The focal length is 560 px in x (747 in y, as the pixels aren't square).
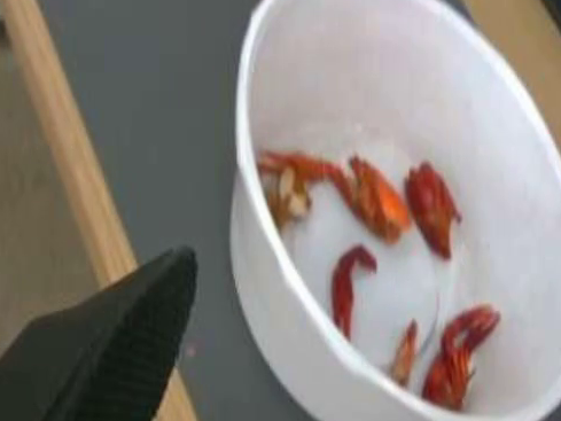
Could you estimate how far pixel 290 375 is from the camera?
0.994 feet

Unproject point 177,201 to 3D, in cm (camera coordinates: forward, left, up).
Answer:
(35.8, 6.1, 0.4)

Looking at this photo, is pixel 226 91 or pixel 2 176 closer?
pixel 226 91

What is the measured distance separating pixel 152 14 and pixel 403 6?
17.2 centimetres

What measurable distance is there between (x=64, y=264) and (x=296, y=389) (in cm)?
99.0

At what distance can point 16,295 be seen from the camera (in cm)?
114.6

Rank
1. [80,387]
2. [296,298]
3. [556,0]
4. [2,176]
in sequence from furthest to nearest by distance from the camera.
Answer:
1. [2,176]
2. [556,0]
3. [296,298]
4. [80,387]

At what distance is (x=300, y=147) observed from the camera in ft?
1.319

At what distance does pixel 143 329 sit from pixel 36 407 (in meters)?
0.024

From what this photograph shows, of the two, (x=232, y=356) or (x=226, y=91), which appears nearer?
(x=232, y=356)

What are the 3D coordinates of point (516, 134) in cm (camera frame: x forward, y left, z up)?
(38.0, -16.9, 4.2)

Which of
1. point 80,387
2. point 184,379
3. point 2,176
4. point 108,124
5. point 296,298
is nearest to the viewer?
point 80,387

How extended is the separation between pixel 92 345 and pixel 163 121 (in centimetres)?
29.8

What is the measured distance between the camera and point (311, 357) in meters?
0.266

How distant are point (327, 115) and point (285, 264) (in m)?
0.176

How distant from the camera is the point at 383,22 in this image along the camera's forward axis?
37.5 centimetres

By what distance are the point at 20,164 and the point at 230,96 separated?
0.978 meters

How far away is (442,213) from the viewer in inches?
15.72

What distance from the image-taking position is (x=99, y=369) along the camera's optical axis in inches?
3.50

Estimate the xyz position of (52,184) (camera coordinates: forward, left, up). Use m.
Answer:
(1.260, 0.463, 0.038)

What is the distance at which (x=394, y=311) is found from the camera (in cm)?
37.1

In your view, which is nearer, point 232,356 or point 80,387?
point 80,387

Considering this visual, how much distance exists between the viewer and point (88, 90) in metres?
0.369
